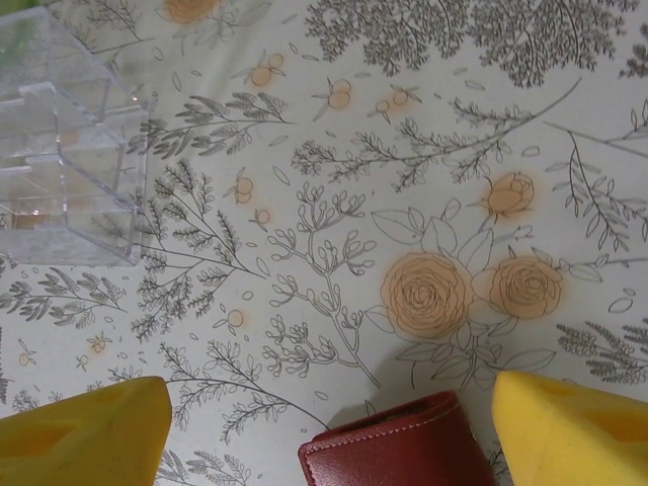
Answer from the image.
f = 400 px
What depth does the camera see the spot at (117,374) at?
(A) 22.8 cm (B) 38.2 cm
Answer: (A) 22.8 cm
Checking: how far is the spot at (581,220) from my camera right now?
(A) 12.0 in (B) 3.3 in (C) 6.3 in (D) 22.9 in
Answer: (C) 6.3 in
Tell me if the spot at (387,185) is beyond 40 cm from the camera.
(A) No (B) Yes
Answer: (A) No
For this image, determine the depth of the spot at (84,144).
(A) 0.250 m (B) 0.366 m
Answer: (A) 0.250 m
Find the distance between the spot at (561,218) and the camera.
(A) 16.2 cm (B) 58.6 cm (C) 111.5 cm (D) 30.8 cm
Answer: (A) 16.2 cm
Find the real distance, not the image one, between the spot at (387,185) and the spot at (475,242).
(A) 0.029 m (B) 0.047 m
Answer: (B) 0.047 m
